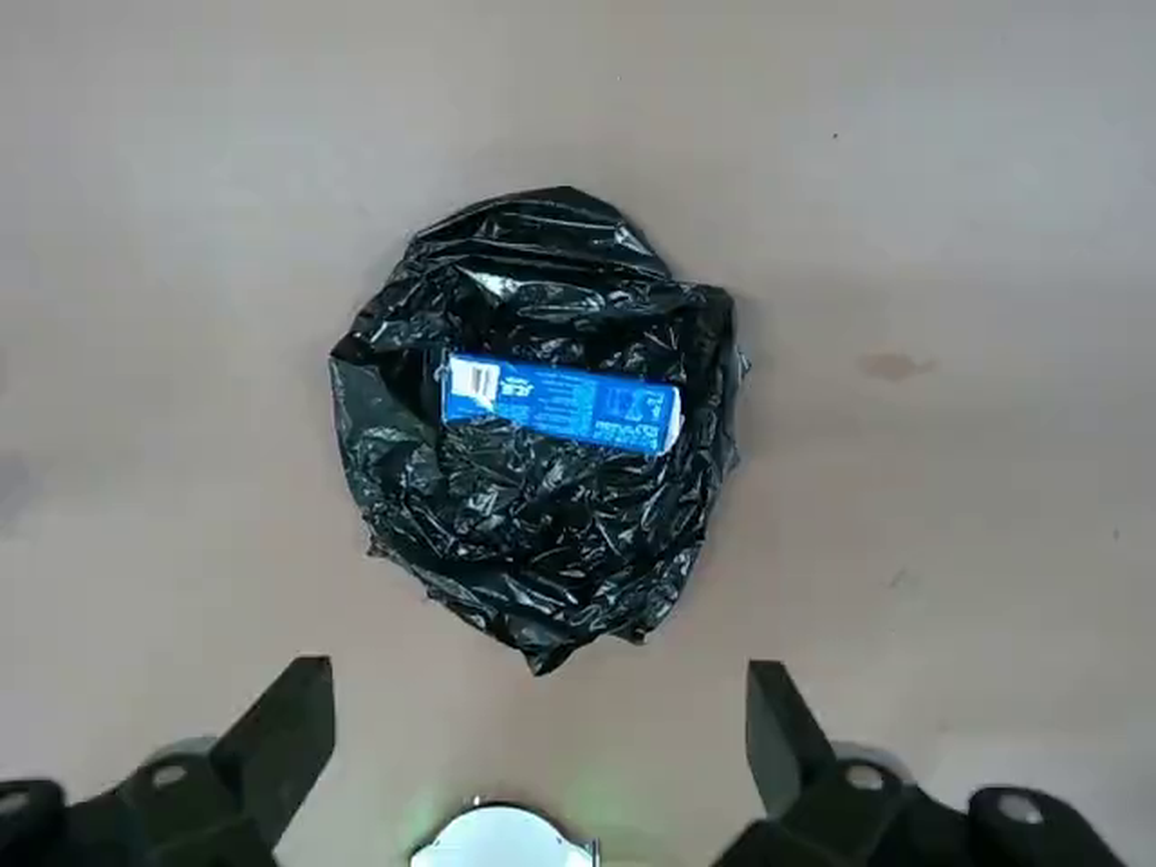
1. Can the hand, opened 200mm, get around the black bag at 526,542? (Y/N)
N
2. What is the longest measurement of the blue pack at 562,401? I need it in millimeters. No need to be exact. Number only.
189
3. open gripper how much for the blue pack at 562,401? I need it in millimeters. No need to be exact. Number only.
53
4. Estimate depth: the blue pack at 562,401. I need it in millimeters. No need to be exact. Number only.
536
5. From this vantage point, how far off is the black bag at 526,542? I need it in millimeters. No need to be exact. Number only.
631
